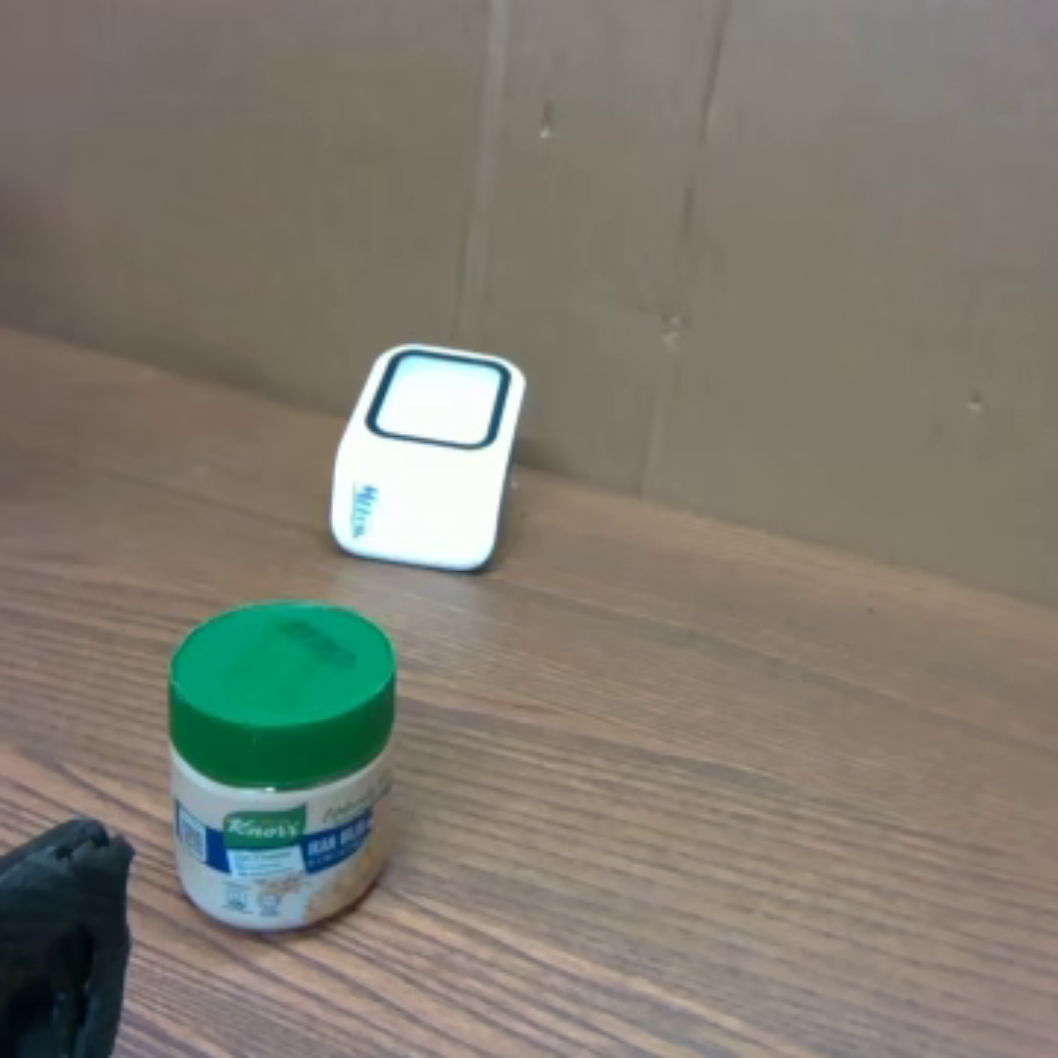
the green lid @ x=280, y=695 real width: 0.059 m.
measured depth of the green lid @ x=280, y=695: 0.267 m.
